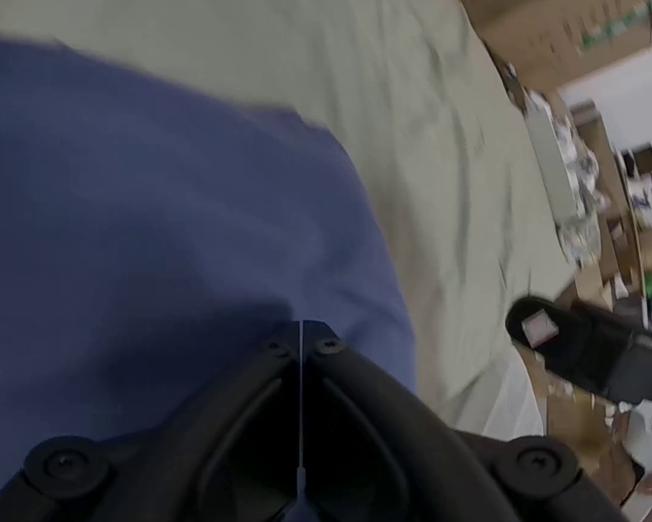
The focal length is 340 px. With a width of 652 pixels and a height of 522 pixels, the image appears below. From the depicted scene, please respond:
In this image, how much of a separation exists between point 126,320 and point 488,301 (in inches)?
13.07

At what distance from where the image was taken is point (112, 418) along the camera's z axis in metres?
0.118

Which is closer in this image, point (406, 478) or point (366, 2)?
point (406, 478)

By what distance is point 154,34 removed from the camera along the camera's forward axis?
13.4cm

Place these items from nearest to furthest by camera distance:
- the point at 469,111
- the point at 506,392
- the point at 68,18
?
the point at 68,18, the point at 506,392, the point at 469,111

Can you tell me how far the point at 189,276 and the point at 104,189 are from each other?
0.177ft

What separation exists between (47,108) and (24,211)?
0.153 ft

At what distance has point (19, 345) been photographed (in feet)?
0.317

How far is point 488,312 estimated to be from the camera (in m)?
0.338

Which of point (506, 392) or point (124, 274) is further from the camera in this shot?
point (506, 392)

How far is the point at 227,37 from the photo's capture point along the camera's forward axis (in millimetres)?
165

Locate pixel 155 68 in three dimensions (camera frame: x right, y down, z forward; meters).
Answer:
(-0.084, -0.091, 0.135)

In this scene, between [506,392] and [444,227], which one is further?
[506,392]

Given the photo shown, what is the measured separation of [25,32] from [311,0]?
0.719 feet

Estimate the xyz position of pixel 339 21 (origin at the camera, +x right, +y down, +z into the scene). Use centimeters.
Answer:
(1.5, -20.3, 24.4)

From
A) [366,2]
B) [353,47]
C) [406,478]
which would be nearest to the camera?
[406,478]

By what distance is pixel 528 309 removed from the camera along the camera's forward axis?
0.708ft

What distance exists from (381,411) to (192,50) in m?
0.184

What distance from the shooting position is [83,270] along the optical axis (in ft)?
0.385

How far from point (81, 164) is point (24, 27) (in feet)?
0.249

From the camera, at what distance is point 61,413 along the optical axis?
104 millimetres

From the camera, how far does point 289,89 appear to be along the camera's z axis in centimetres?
19.3

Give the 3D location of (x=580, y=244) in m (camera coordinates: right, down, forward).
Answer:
(0.639, -0.006, 0.720)
